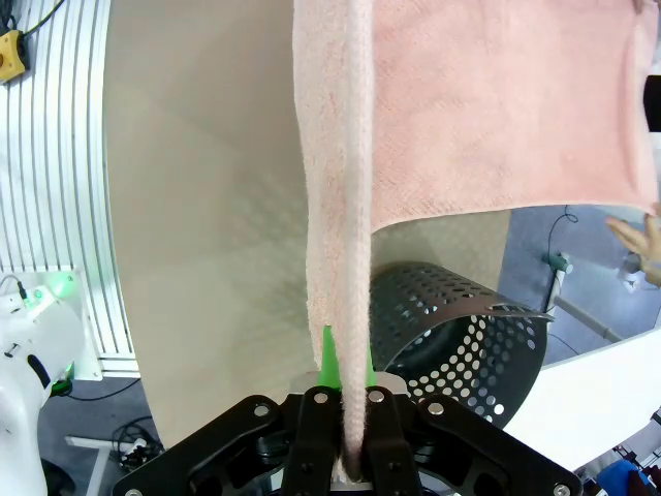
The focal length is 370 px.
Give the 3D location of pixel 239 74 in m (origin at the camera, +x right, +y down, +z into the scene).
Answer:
(-0.114, -0.220, 0.414)

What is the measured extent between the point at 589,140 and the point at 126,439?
220.2 centimetres

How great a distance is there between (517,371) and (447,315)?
0.21 metres

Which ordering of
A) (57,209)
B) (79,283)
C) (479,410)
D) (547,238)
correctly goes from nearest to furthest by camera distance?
1. (479,410)
2. (57,209)
3. (79,283)
4. (547,238)

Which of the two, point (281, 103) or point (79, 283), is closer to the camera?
point (281, 103)

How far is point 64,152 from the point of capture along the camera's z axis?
50.5 centimetres

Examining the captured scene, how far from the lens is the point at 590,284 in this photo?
1.90 meters

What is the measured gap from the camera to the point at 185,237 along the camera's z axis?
0.46 meters

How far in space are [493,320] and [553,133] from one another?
29.7cm

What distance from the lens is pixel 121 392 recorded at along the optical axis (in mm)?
1495

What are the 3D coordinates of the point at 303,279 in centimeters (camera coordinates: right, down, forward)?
(-4.0, 3.5, 51.9)

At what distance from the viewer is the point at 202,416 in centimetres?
56.3

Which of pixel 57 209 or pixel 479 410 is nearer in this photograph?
pixel 479 410

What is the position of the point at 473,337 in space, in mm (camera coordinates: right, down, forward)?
(225, 132, 556)

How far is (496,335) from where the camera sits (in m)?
0.50

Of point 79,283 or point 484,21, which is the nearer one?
point 484,21

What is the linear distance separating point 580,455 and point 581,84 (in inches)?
48.36

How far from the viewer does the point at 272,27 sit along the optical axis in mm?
401

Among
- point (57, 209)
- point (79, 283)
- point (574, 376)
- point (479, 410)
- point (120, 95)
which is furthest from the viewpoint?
point (574, 376)

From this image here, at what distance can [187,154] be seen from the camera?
43.1 cm

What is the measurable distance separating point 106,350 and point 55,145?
15.74 inches

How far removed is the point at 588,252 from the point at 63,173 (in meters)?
2.34

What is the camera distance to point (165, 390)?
531 millimetres
